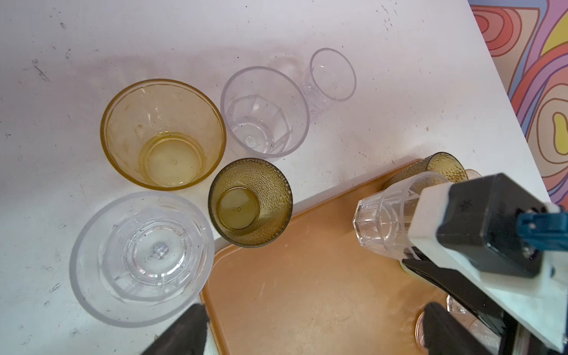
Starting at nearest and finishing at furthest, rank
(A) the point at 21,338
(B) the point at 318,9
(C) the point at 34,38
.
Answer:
(A) the point at 21,338
(C) the point at 34,38
(B) the point at 318,9

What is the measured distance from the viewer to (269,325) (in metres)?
0.287

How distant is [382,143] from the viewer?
393mm

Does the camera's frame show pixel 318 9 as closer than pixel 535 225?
No

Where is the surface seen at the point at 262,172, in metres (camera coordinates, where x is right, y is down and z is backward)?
(-0.019, -0.005, -0.255)

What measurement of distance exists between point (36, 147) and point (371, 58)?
0.433m

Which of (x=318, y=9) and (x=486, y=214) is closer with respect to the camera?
(x=486, y=214)

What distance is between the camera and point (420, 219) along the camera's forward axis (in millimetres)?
124

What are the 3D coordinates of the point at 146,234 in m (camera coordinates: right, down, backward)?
(-0.130, 0.050, -0.268)

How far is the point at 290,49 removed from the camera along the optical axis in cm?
36.8

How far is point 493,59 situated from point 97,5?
0.806 m

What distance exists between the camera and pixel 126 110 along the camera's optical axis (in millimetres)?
215

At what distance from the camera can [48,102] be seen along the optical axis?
268mm

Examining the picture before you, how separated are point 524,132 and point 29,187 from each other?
0.896 meters

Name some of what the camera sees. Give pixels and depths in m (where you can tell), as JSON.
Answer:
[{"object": "olive-brown glass", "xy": [249, 201]}, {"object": "table", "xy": [63, 25], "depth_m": 0.284}]

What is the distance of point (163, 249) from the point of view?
0.892ft

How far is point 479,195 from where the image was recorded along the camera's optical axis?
0.324 ft

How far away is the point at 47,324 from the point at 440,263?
0.990 ft
